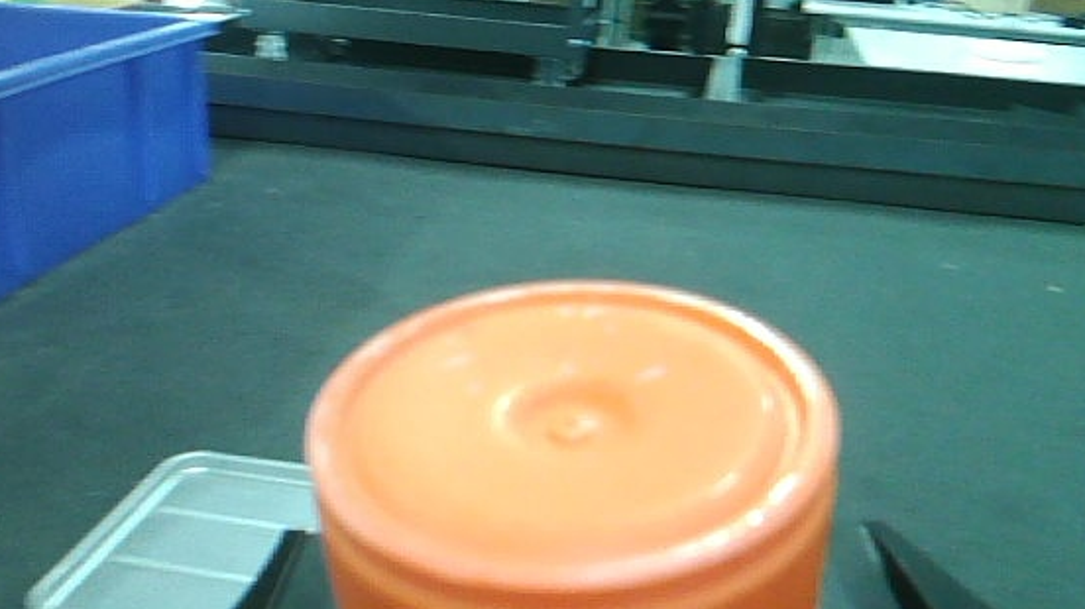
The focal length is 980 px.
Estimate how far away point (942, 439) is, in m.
0.675
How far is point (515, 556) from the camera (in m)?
0.110
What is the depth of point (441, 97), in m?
1.181
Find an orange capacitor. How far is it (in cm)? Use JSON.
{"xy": [572, 515], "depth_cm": 7.6}
